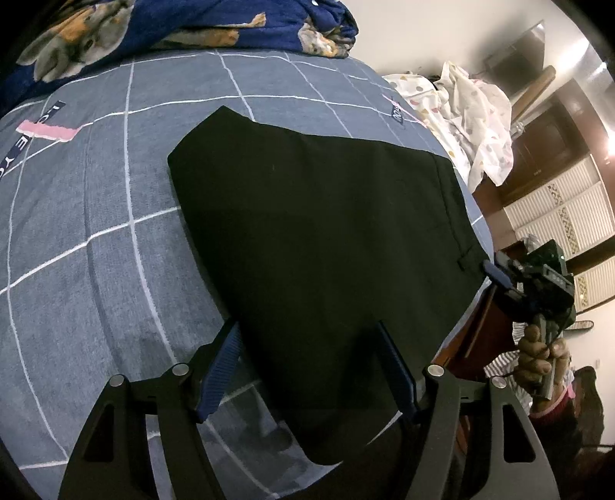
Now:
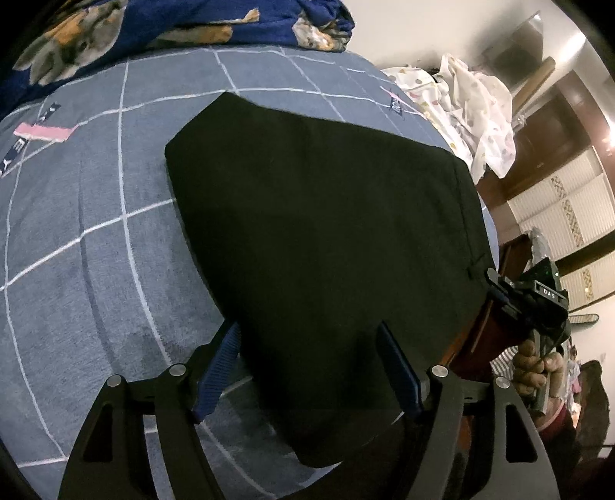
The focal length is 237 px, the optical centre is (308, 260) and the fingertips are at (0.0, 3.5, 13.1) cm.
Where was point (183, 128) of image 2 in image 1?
[185, 138]
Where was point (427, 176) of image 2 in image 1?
[419, 177]
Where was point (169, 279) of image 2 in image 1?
[177, 286]
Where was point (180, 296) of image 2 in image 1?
[188, 303]
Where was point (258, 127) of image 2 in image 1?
[257, 137]
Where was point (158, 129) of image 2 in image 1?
[164, 132]
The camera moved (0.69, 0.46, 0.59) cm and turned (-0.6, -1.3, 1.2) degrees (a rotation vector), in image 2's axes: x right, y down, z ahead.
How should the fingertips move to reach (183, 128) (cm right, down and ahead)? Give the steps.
Same point in image 1: (185, 138)
Lens distortion: too large to triangulate
Depth: about 14.4 cm
Right of the camera: about -9.7 cm
Down from the camera: about -10.2 cm
From the fingertips = (right, down, depth) - fingertips = (-9.7, -10.2, 14.4) - (0.0, 3.5, 13.1) = (-9.7, -13.7, 1.3) cm
Between the fingers? no
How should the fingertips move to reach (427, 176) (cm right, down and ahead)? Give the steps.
Same point in image 1: (419, 177)
Lens distortion: too large to triangulate
Depth: about 21.4 cm
Right of the camera: about 12.5 cm
Down from the camera: about -8.8 cm
From the fingertips = (right, down, depth) - fingertips = (12.5, -8.8, 21.4) - (0.0, 3.5, 13.1) = (12.5, -12.3, 8.3) cm
Between the fingers? no
